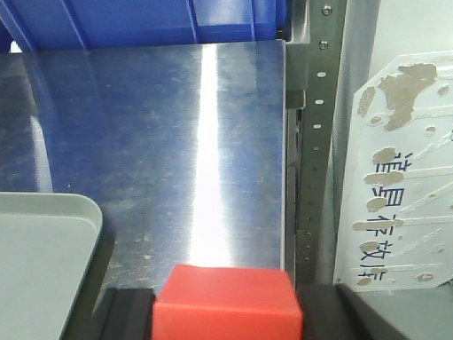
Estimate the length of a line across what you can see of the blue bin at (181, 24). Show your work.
Actual span: about 32.4 cm
Endpoints: (4, 24), (283, 24)
Span in the image = 283 - 4 = 279 px
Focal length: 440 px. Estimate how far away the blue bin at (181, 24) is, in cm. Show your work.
Distance = focal length * actual span / span in the image = 440 * 32.4 / 279 = 51.1 cm
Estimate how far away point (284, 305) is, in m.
0.101
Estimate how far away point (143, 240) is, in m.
0.326
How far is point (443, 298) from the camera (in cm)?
111.2
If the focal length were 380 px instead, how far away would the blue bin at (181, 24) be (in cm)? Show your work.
Distance = focal length * actual span / span in the image = 380 * 32.4 / 279 = 44.1 cm
